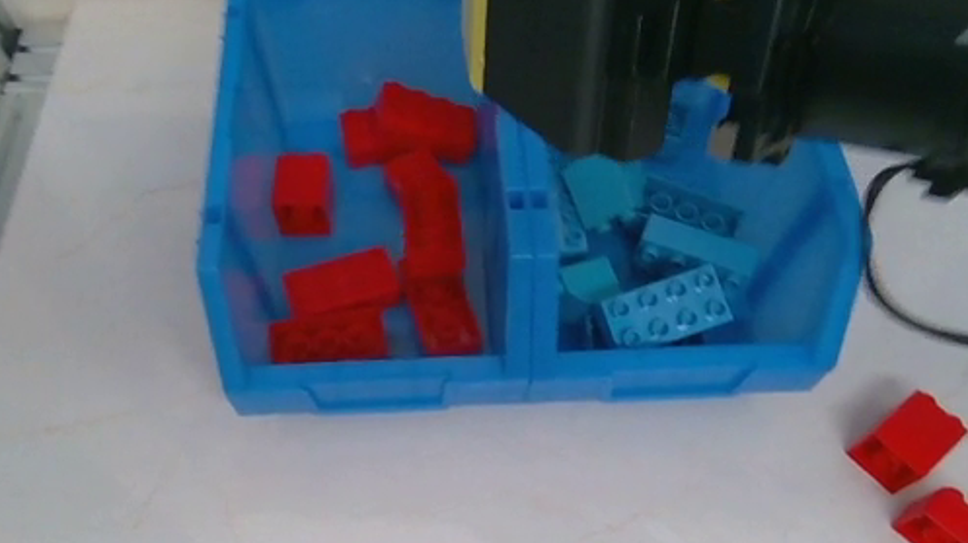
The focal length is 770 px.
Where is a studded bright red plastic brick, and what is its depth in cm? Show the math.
Position in the image: (918, 434)
Endpoints: (872, 475), (945, 412)
Apparent size = sqrt((945 - 872)^2 + (475 - 412)^2) = 96 px
Actual size ≈ 4.8 cm
Depth = focal length * actual size / apparent size = 770 * 4.8 / 96 = 38.5 cm
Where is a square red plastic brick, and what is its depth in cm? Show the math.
Position in the image: (302, 197)
Endpoints: (302, 154), (302, 236)
Apparent size = 236 - 154 = 82 px
Actual size ≈ 4.9 cm
Depth = focal length * actual size / apparent size = 770 * 4.9 / 82 = 46.0 cm
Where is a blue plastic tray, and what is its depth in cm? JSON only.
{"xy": [316, 32], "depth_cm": 45.4}
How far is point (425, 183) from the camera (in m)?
0.465
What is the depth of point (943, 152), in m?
0.181
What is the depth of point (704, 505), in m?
0.404
